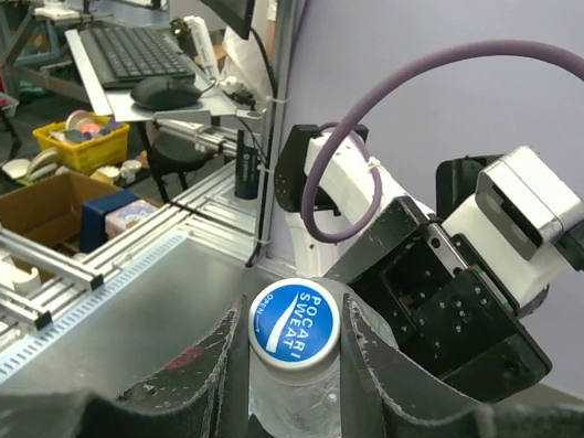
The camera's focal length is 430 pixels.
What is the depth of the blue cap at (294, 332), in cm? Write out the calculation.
Physical span ~ 2.8 cm
Edge pixels: (294, 278), (294, 370)
Span in pixels = 370 - 278 = 92 px
Depth = focal length * physical span / span in pixels = 430 * 2.8 / 92 = 13.1 cm
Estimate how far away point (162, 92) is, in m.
0.608
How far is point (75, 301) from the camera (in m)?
0.795
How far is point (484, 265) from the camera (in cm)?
22.2
